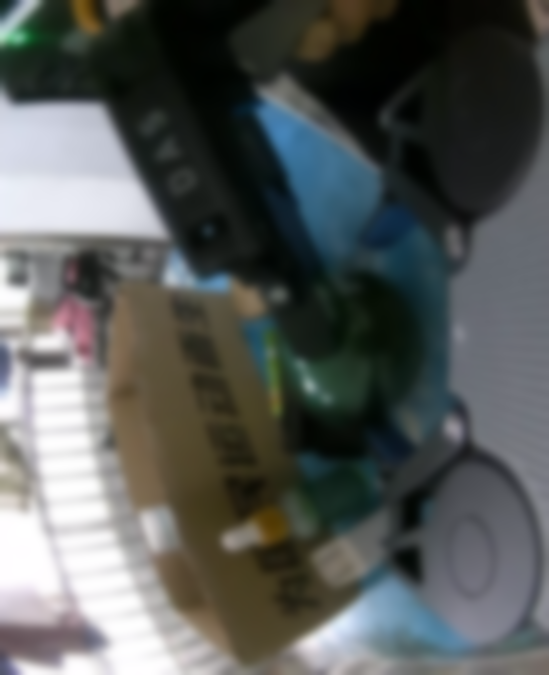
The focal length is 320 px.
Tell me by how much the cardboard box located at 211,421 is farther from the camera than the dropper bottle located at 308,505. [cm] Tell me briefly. Roughly 5.7 cm.
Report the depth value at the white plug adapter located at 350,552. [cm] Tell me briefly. It's 14.0 cm away.
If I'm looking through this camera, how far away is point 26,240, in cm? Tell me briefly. Estimated at 102.6 cm.
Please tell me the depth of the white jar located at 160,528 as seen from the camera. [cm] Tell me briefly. 26.7 cm from the camera.
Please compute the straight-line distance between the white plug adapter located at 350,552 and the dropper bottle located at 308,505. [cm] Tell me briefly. Best guess: 3.7 cm.
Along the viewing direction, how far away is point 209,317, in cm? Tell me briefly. Looks like 28.0 cm.
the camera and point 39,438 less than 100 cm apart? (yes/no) no
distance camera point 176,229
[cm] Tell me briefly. Its depth is about 7.5 cm.
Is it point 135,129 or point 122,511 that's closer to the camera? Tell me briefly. Point 135,129 is closer.
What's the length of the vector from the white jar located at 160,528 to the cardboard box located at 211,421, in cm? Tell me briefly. They're about 17.1 cm apart.
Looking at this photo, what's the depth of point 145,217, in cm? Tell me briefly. Roughly 121.2 cm from the viewpoint.
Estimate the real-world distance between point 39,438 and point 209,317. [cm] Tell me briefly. Looks like 201.0 cm.
